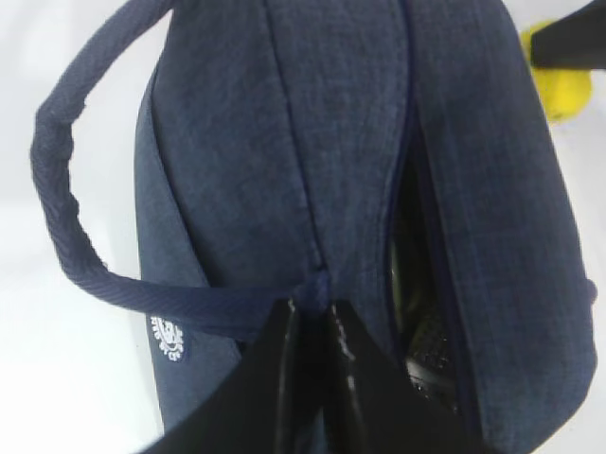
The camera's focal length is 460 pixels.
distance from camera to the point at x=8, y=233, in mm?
Approximately 251 mm.
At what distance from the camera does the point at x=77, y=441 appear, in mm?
Approximately 228 mm.
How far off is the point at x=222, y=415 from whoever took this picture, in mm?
Approximately 69 mm.
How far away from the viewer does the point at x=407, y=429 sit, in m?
Approximately 0.065 m.
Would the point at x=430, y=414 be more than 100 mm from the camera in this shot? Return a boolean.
False
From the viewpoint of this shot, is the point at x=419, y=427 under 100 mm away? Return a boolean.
True
